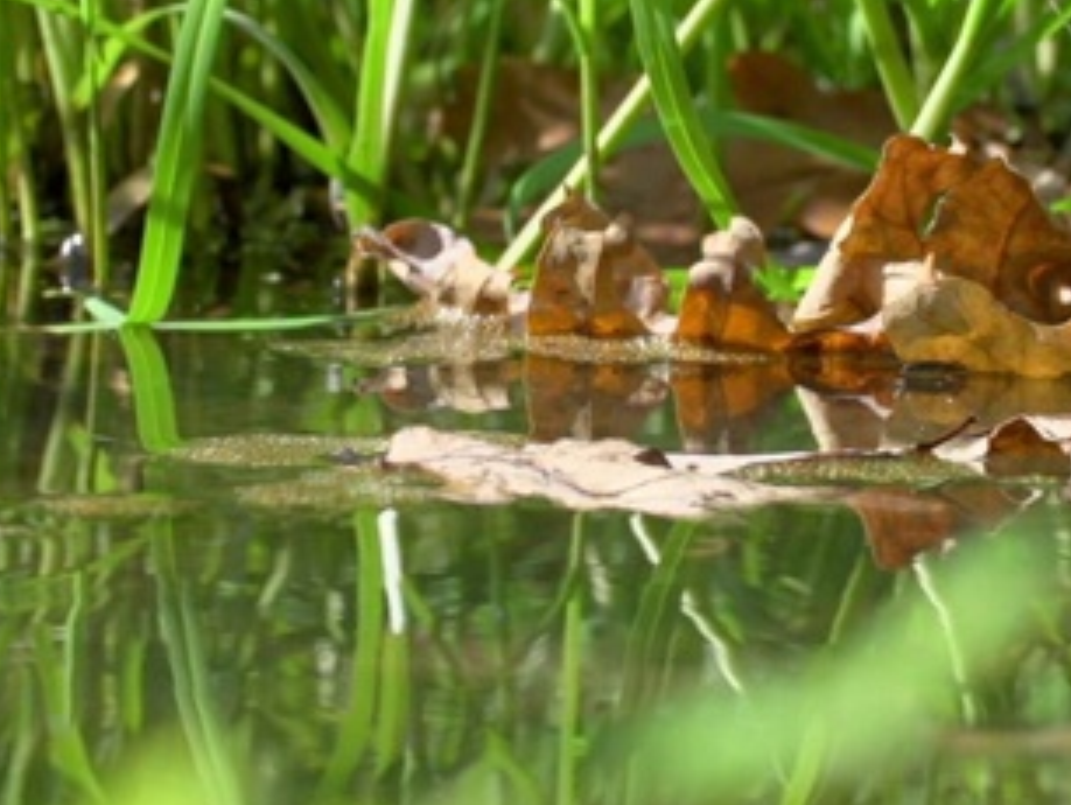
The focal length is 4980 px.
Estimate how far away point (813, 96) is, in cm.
135.5
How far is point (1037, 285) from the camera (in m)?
1.072
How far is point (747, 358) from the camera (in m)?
1.074
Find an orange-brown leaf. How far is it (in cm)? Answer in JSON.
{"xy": [957, 239], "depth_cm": 106.1}
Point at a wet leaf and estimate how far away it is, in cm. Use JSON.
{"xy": [579, 477], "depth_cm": 90.2}
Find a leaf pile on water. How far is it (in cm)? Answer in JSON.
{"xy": [911, 320], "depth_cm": 104.4}
